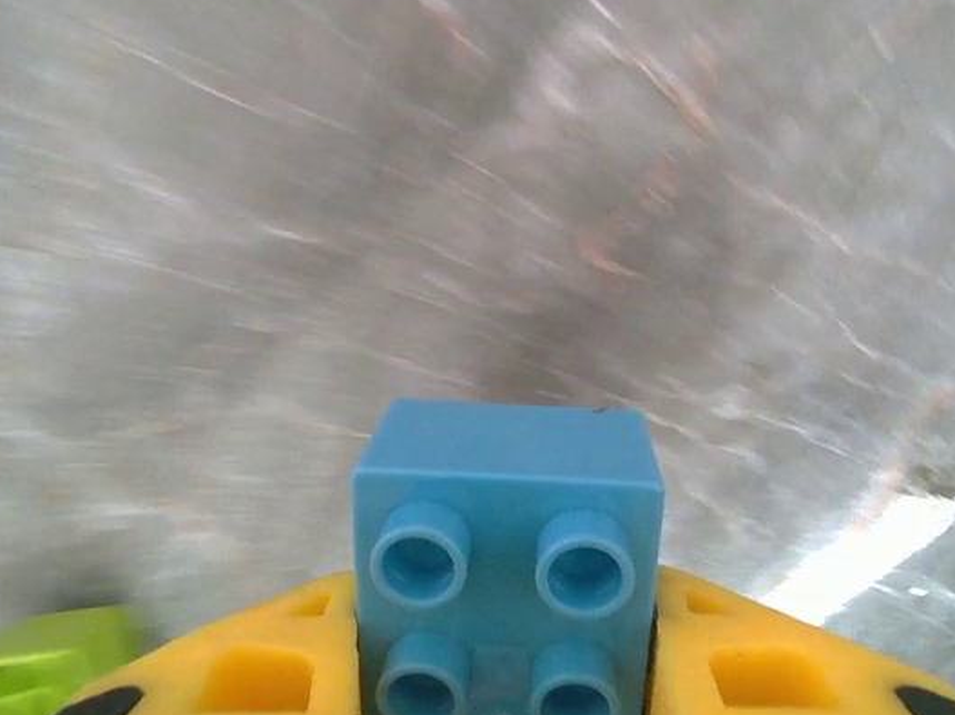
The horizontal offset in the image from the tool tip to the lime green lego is 0.108m left.
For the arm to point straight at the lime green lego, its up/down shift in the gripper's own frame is 0.060m down.
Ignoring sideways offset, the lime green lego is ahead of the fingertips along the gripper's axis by 0.036m.
